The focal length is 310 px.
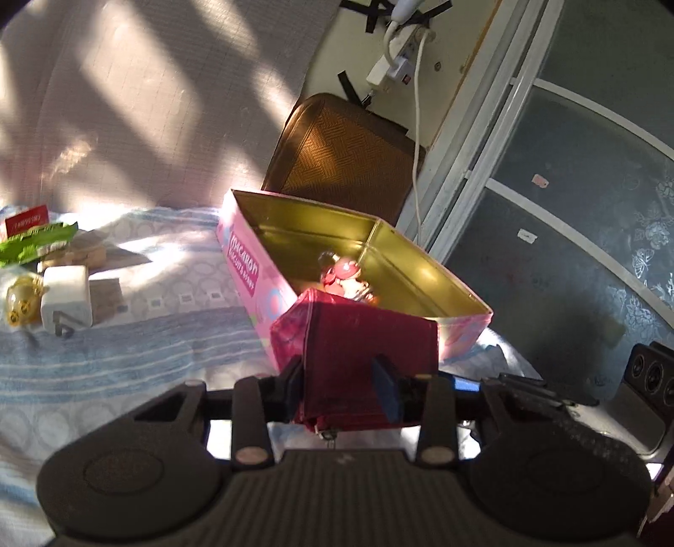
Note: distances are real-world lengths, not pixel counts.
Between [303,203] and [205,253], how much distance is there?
19.7 cm

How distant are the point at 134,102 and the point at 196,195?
178 mm

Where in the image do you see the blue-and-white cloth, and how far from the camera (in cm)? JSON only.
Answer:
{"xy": [148, 345], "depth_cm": 21.4}

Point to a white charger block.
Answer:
[68,301]

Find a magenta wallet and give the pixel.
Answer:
(367,345)

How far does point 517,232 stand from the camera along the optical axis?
0.574 metres

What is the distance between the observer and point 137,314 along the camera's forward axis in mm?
236

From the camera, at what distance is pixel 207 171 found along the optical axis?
1.335 ft

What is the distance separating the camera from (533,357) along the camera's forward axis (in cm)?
55.7

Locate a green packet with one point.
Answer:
(38, 242)

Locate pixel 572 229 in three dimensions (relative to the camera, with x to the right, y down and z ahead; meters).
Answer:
(0.443, -0.117, 0.485)

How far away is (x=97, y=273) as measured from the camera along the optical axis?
9.79 inches

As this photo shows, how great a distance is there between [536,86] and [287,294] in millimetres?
698

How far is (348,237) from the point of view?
60.2 cm

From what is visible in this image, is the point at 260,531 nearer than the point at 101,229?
Yes

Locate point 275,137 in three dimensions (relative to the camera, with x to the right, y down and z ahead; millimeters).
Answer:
(-105, -233, 433)

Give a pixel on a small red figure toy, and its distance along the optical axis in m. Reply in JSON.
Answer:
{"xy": [346, 278], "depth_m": 0.362}

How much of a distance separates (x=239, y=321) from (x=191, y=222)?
0.700 feet

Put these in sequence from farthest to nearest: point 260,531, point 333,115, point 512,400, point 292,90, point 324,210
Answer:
1. point 324,210
2. point 333,115
3. point 292,90
4. point 512,400
5. point 260,531

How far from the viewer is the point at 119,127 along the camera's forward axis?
28.1 centimetres

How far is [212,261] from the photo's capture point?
36.8 cm

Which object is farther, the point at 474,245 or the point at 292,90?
the point at 474,245

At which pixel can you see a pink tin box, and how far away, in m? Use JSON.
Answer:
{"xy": [249, 261], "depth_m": 0.314}
